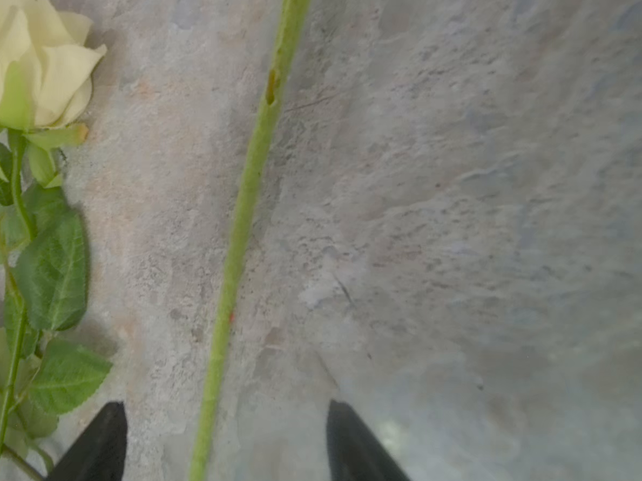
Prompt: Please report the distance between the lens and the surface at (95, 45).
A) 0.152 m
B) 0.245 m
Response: A

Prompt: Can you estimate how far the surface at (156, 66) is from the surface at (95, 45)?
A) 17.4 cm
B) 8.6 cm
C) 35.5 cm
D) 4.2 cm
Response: D

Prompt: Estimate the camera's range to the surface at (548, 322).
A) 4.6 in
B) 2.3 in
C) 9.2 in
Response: A

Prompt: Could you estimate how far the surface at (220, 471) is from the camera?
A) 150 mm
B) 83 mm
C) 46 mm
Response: A

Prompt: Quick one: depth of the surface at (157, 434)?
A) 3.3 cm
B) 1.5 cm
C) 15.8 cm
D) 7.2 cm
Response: C

